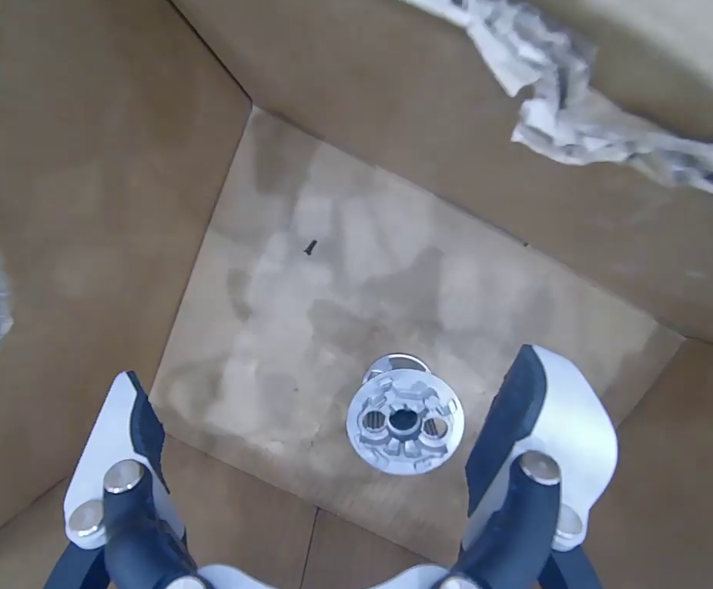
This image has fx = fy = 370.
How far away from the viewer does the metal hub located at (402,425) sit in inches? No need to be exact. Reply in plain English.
From where the picture was taken, the metal hub located at (402,425) is about 7in away.

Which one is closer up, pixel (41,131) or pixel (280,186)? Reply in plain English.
Weighing pixel (41,131) against pixel (280,186) for camera distance, the nearer is pixel (41,131).

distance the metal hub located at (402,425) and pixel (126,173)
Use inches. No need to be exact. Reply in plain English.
The metal hub located at (402,425) and pixel (126,173) sit about 6in from each other.

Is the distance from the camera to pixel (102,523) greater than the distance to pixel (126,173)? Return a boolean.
False

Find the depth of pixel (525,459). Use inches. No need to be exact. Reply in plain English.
Pixel (525,459) has a depth from the camera of 3in.

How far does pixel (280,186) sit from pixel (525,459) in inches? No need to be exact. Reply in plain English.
Pixel (280,186) lies at a distance from pixel (525,459) of about 8in.

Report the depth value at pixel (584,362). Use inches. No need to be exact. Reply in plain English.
Relative to the camera, pixel (584,362) sits at a depth of 9in.

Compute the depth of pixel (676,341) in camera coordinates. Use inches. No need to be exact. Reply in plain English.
From where the picture was taken, pixel (676,341) is about 9in away.

